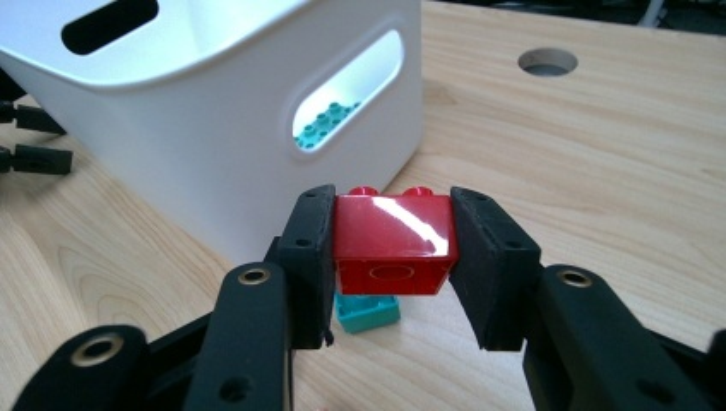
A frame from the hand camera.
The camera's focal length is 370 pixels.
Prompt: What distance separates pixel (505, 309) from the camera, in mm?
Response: 76 mm

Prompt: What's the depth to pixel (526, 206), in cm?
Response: 23.7 cm

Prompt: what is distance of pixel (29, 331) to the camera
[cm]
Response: 24.0 cm

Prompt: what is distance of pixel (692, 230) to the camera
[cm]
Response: 20.8 cm

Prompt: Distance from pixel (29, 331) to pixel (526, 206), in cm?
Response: 33.1 cm

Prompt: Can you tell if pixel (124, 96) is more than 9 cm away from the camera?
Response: yep

